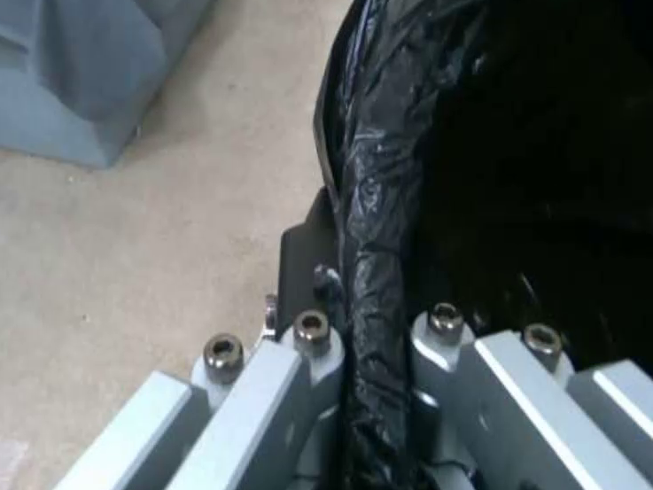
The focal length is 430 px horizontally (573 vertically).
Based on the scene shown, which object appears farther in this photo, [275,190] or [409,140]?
[275,190]

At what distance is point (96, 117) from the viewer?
578 mm

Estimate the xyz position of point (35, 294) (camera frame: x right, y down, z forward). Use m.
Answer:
(-0.400, 0.052, 0.568)

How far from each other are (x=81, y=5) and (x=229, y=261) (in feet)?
1.003

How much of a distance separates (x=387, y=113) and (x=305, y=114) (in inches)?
25.70

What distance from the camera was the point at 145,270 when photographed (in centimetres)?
59.0

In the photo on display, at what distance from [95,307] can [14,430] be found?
13.8 cm

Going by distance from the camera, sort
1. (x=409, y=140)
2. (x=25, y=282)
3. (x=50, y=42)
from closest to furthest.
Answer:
(x=409, y=140) < (x=50, y=42) < (x=25, y=282)

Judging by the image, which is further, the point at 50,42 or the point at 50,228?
the point at 50,228

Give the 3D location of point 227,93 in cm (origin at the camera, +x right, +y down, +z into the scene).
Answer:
(-18.3, -21.0, 78.4)

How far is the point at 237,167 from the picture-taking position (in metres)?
0.691

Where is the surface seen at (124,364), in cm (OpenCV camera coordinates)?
(-25.0, 11.1, 52.2)

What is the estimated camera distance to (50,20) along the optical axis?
48.8 cm

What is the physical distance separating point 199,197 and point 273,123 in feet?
0.548

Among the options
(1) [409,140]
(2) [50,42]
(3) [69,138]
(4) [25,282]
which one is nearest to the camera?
(1) [409,140]

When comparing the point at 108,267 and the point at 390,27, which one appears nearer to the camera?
the point at 390,27

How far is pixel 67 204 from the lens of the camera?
650 mm

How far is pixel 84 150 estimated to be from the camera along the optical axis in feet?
2.188

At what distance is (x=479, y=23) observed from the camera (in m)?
0.129

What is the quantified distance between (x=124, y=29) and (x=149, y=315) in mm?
284

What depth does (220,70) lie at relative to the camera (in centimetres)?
81.9

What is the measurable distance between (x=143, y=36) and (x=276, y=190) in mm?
249

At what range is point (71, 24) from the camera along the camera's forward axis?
0.505 m
